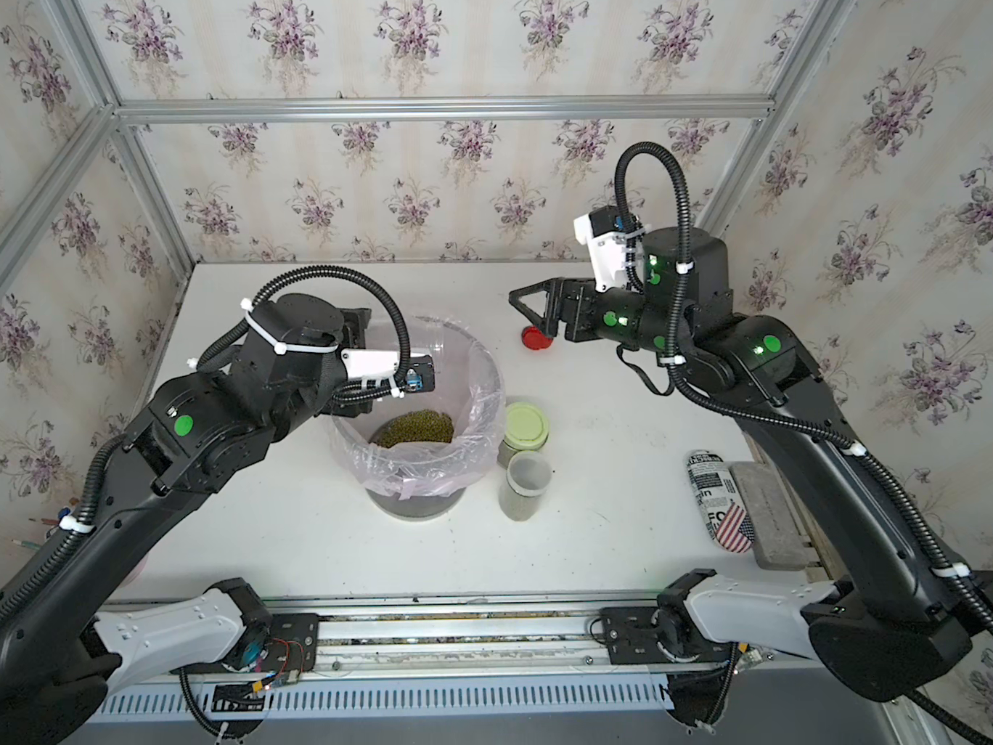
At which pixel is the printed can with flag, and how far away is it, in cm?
(717, 496), 85.2 cm
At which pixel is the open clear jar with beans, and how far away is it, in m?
(520, 496), 0.786 m
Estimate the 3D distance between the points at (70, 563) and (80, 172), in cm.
68.3
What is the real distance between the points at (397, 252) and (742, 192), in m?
0.75
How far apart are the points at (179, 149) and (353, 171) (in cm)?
33.9
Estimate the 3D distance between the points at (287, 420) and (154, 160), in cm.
84.3
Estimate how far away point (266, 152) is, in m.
1.06
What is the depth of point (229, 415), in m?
0.40
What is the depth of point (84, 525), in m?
0.38
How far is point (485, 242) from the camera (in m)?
1.24
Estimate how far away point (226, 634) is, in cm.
60.4
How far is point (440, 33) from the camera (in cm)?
90.7
